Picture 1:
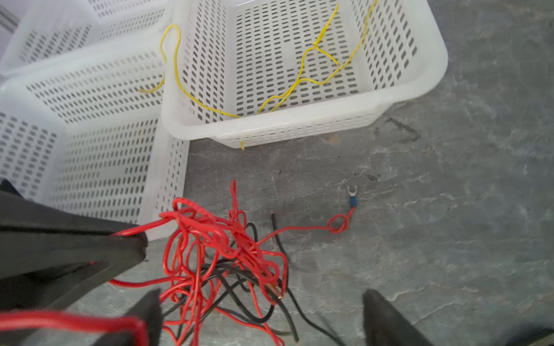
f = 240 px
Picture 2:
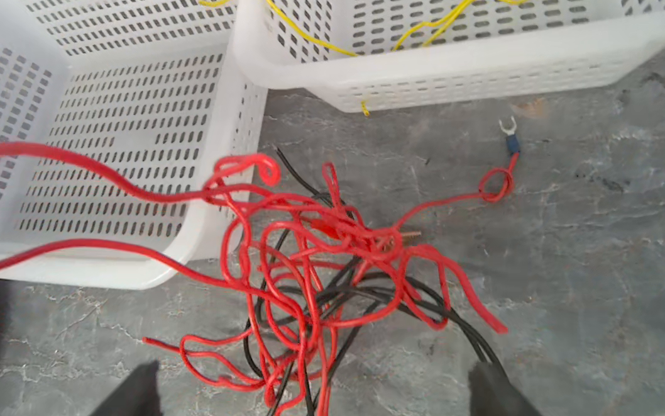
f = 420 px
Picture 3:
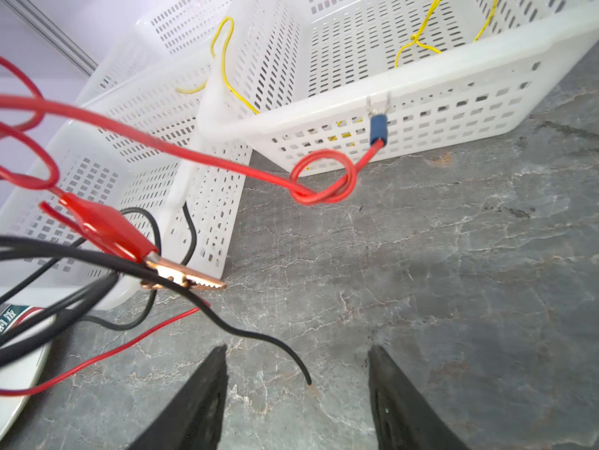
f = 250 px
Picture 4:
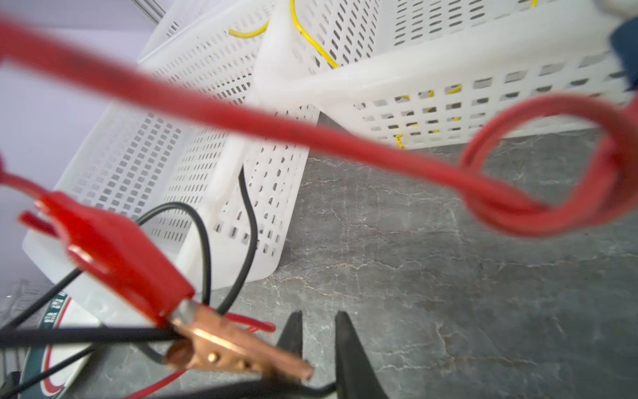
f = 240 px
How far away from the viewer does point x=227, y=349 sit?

Looks like 0.064 m.

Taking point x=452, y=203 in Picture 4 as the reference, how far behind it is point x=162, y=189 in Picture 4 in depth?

Depth difference is 0.214 m.

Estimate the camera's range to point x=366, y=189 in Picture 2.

Maybe 0.310 m.

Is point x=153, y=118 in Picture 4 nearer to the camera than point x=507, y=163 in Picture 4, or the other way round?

That's point x=507, y=163 in Picture 4.

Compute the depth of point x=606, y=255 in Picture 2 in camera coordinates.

0.254 m from the camera.

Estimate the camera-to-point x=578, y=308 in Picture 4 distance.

Its depth is about 0.114 m.

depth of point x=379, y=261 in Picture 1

Somewhere near 0.254 m.

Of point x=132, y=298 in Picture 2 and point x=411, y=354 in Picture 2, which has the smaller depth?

Point x=411, y=354 in Picture 2 is closer to the camera.

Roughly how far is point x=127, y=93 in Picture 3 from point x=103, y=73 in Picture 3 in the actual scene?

~0.211 m

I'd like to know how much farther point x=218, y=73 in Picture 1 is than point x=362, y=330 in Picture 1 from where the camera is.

Point x=218, y=73 in Picture 1 is 0.108 m farther back.

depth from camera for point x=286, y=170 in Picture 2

Somewhere near 0.336 m.

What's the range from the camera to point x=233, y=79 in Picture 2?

0.241 m.

